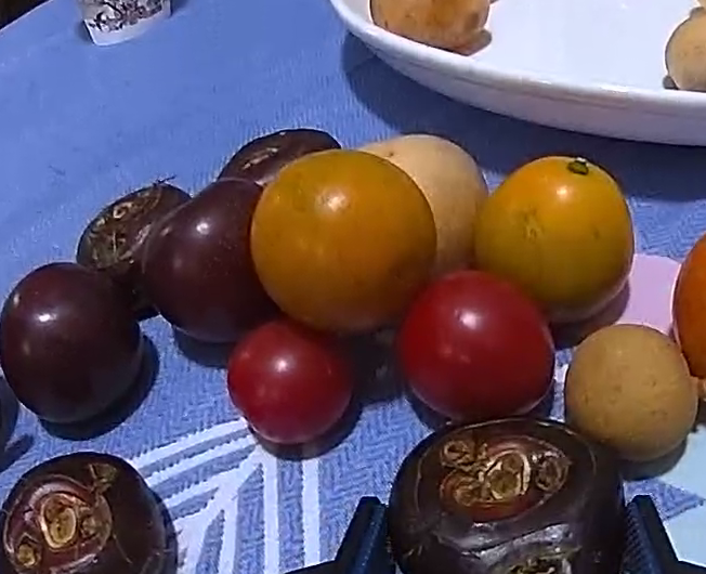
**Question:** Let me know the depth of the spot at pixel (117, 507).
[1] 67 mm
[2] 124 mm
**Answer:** [2] 124 mm

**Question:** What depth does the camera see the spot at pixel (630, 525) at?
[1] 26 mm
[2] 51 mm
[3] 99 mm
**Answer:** [3] 99 mm

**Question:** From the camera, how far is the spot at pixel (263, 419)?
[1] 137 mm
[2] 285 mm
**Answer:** [1] 137 mm

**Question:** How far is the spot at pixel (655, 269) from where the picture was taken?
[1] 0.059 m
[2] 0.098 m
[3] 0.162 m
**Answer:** [3] 0.162 m

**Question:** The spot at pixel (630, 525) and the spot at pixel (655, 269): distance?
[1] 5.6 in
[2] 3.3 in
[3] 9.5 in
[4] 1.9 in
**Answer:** [2] 3.3 in

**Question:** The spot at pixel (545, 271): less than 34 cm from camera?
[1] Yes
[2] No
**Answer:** [1] Yes

